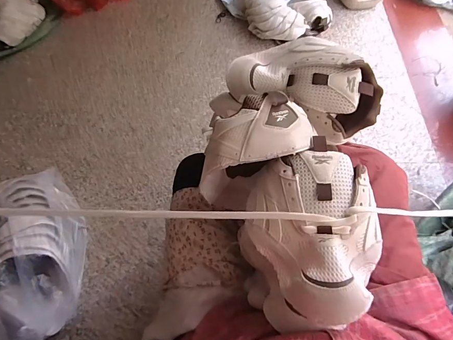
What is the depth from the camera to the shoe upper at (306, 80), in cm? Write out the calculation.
Edges: (235, 59), (375, 124)
Real size across the line of sight ≈ 21.8 cm
Apparent size = √((375 - 235)² + (124 - 59)²) = 154 px
Focal length ≈ 300 px
Depth = focal length × real size / apparent size = 300 × 21.8 / 154 = 42.5 cm
